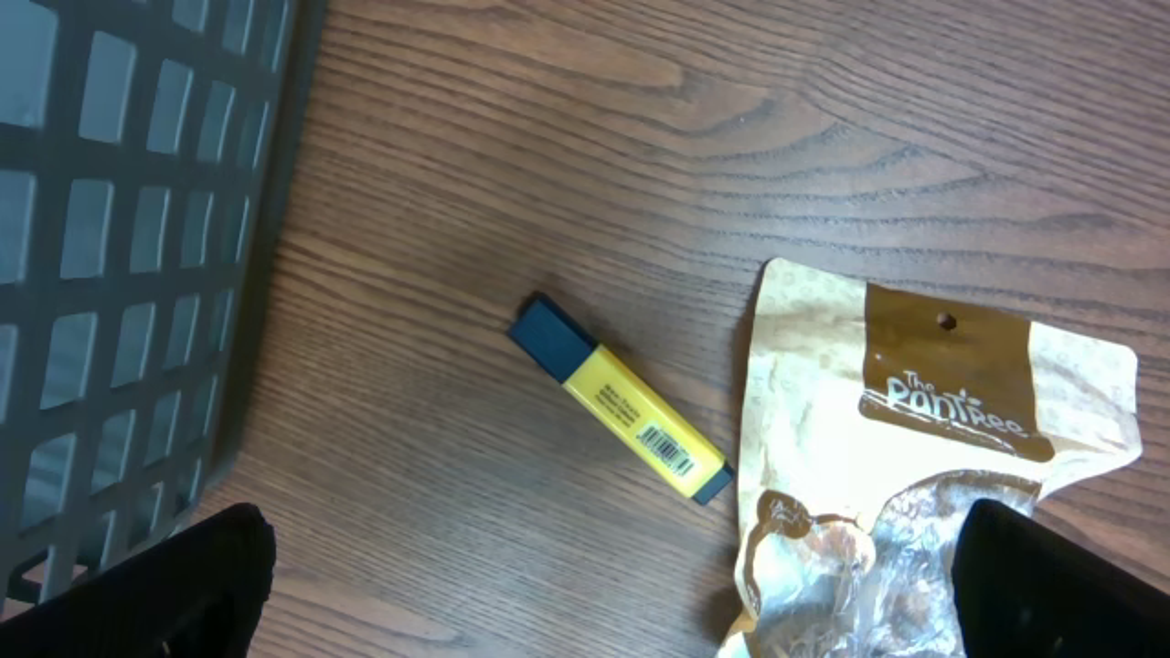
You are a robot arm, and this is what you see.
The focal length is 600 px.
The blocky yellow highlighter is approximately 2.4 cm in width.
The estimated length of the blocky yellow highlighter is 11.4 cm.
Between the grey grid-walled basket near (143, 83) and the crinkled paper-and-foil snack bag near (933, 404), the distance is 27.3 cm.
